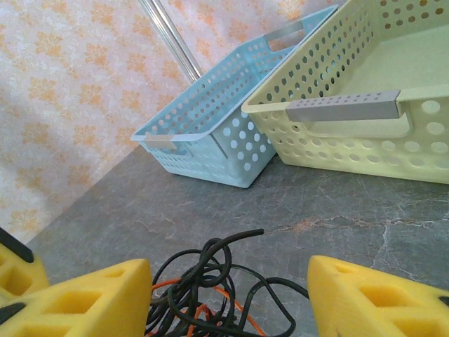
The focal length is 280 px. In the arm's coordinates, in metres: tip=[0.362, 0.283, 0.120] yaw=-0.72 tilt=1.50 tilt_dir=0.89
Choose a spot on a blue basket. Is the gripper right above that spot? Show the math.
Blue basket: at (201, 137)
Where the gripper would land: below the image
Error right in the image ≈ -0.034 m
Error up in the image ≈ 0.169 m
Image right, in the arm's axes = (cos(yaw), sin(yaw)) = (cos(-0.72), sin(-0.72)) = (0.752, -0.659)
Image up, in the arm's axes = (-sin(yaw), cos(yaw)) = (0.659, 0.752)
Move = error right × image right + error up × image up = -0.034 × (0.752, -0.659) + 0.169 × (0.659, 0.752) = (0.086, 0.149) m
Target = tip + move = (0.362, 0.283) + (0.086, 0.149) = (0.448, 0.432) m
Length of the move = √(0.086² + 0.149²) = 0.172 m
Lined up (within 0.02 m)? 0.172 ≥ 0.02, so no
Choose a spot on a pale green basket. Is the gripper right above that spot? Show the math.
Pale green basket: at (358, 101)
Where the gripper would land: below the image
Error right in the image ≈ 0.082 m
Error up in the image ≈ 0.102 m
Image right, in the arm's axes = (cos(yaw), sin(yaw)) = (cos(-0.72), sin(-0.72)) = (0.752, -0.659)
Image up, in the arm's axes = (-sin(yaw), cos(yaw)) = (0.659, 0.752)
Move = error right × image right + error up × image up = 0.082 × (0.752, -0.659) + 0.102 × (0.659, 0.752) = (0.129, 0.023) m
Target = tip + move = (0.362, 0.283) + (0.129, 0.023) = (0.491, 0.306) m
Length of the move = √(0.129² + 0.023²) = 0.131 m
Lined up (within 0.02 m)? 0.131 ≥ 0.02, so no
